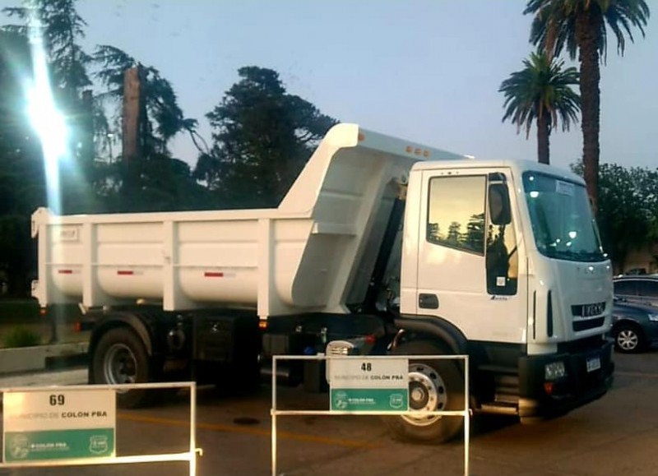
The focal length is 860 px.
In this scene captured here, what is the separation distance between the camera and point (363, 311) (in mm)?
9875

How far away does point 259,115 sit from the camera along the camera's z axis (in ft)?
144

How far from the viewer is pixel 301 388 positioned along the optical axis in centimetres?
1114

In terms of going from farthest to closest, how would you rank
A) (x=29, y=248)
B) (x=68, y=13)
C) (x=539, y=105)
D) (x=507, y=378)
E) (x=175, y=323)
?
1. (x=539, y=105)
2. (x=68, y=13)
3. (x=29, y=248)
4. (x=175, y=323)
5. (x=507, y=378)

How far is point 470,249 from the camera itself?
833 centimetres

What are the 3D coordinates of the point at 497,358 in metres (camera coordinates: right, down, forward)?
(1.61, 1.16, 8.25)

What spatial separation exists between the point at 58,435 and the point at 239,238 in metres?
4.15

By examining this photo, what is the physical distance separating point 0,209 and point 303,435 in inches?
703

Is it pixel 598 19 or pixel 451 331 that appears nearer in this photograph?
pixel 451 331

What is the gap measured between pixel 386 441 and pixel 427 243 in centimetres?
213

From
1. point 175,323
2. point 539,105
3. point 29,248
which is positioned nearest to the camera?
point 175,323

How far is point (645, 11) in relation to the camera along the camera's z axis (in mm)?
28391

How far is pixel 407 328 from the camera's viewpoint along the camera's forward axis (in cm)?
865

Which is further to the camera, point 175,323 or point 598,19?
point 598,19

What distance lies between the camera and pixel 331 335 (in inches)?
382

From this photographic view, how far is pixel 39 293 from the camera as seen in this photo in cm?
1185

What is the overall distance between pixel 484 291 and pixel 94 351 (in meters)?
5.50

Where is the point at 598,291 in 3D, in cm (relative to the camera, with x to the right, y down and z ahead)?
(277, 55, 888)

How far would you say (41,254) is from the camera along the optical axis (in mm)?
11734

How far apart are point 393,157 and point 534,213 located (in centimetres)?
186

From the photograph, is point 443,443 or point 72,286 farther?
point 72,286

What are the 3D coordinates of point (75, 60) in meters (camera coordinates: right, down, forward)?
(-9.19, -6.44, 31.23)

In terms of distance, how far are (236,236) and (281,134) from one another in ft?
112
